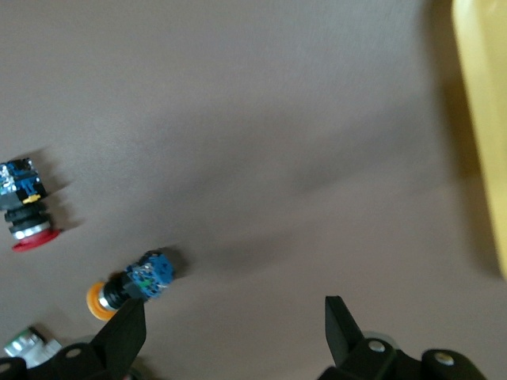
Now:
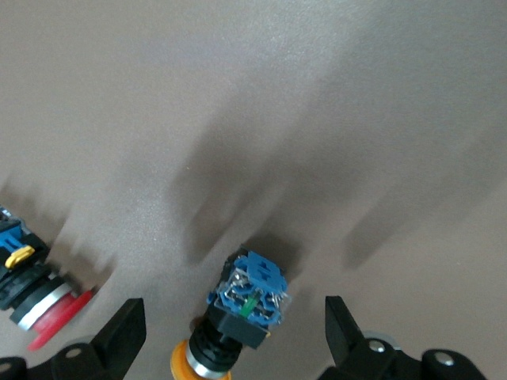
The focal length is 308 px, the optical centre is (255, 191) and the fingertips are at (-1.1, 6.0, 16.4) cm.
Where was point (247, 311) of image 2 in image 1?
[143, 285]
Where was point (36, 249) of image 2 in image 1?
[41, 196]
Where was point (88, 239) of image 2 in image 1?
[73, 202]
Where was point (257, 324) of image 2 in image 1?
[145, 293]
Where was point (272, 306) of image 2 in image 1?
[157, 289]
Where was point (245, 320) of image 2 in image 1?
[140, 289]
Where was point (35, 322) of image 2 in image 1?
[23, 238]
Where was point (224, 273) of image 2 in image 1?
[141, 260]
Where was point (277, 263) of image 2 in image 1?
[173, 266]
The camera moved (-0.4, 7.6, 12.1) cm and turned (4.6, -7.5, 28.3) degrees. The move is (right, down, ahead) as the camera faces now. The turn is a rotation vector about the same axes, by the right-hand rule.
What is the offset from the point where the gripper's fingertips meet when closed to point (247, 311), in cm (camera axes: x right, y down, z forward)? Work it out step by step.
In image 1: (143, 285)
Lens distortion: small
With the camera's turn undone = (143, 285) rotated by (-4.6, 7.5, -28.3) degrees = (246, 342)
Shift in y = 342 − 311 = 31 px
Pixels from centre = 342 − 191 = 151 px
Depth = (focal length × move down − pixels from centre × move ahead) / shift = (308 × 7.6 − 151 × 12.1) / 31 = (2340.8 − 1827.1) / 31 = 513.7 / 31 = 16.6 cm
Right of the camera = (x − centre x) × depth / focal length = (247 − 255) × 16.6 / 308 = -0.4 cm
Down from the camera = (y − centre y) × depth / focal length = (311 − 191) × 16.6 / 308 = 6.5 cm
From the fingertips = (right, down, depth) − fingertips = (-0.4, 6.5, 16.6) − (-1.1, 6.0, 16.4) = (0.7, 0.5, 0.2) cm
Would the fingertips close on that exact spot? yes
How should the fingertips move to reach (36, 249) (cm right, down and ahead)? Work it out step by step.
In image 1: (41, 196)
Lens distortion: small
With the camera's turn undone = (41, 196) rotated by (-4.6, 7.5, -28.3) degrees = (123, 305)
Shift in x = 123 − 36 = 87 px
Pixels from centre = 123 − 255 = -132 px
Depth = (focal length × move right − pixels from centre × move ahead) / shift = (308 × (-0.4) − (-132) × 12.1) / 87 = (-123.2 − (-1597.2)) / 87 = 1474 / 87 = 16.9 cm
Right of the camera = (x − centre x) × depth / focal length = (36 − 255) × 16.9 / 308 = -12.0 cm
Down from the camera = (y − centre y) × depth / focal length = (249 − 191) × 16.9 / 308 = 3.2 cm
From the fingertips = (right, down, depth) − fingertips = (-12.0, 3.2, 16.9) − (-1.1, 6.0, 16.4) = (-10.9, -2.8, 0.5) cm
Would the fingertips close on that exact spot? no
